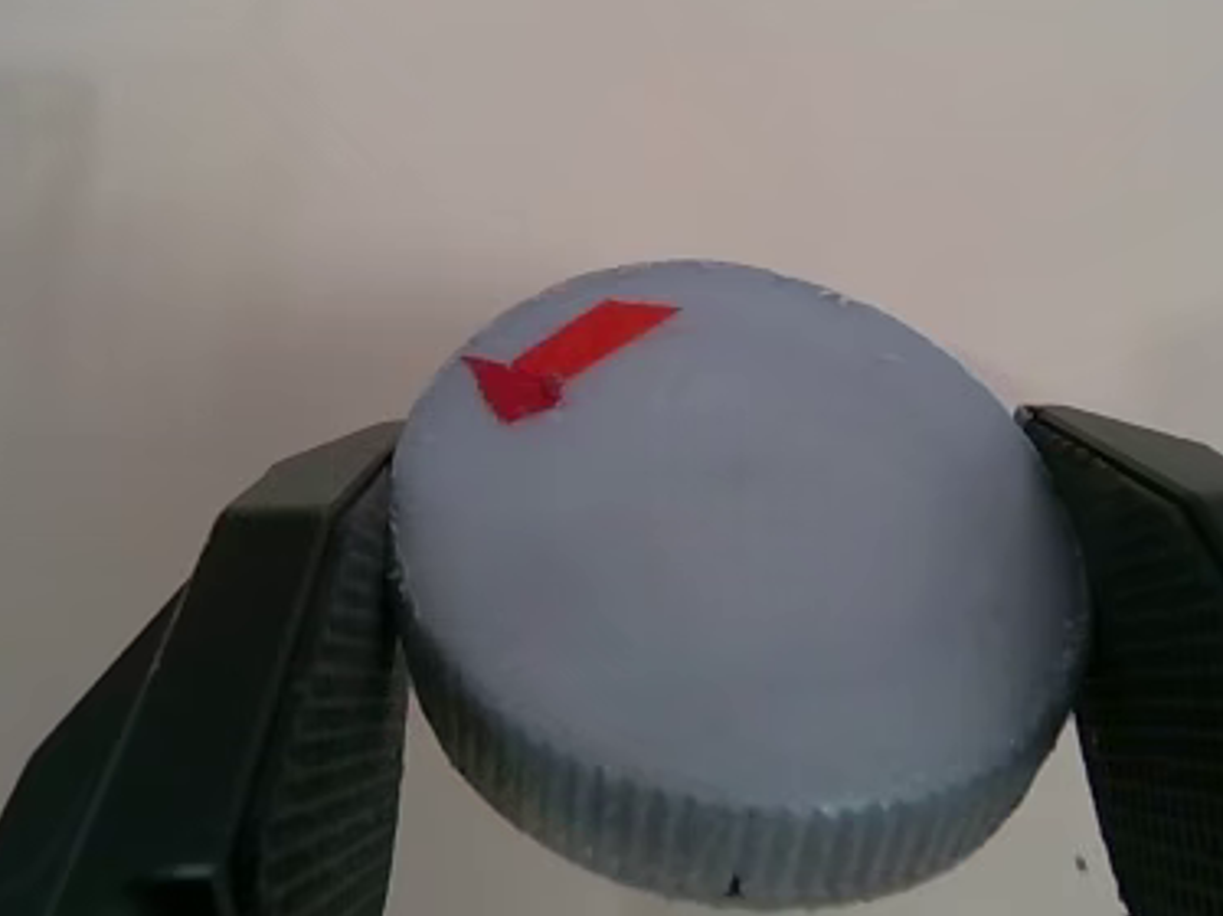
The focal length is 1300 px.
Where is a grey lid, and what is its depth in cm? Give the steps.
Position in the image: (740, 570)
Endpoints: (397, 585), (1080, 585)
Size in the image = 1080 - 397 = 683 px
Actual size ≈ 4.5 cm
Depth = focal length × actual size / size in the image = 1300 × 4.5 / 683 = 8.6 cm
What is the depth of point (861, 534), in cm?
8.5
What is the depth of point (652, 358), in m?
0.095
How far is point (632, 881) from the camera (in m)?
0.075
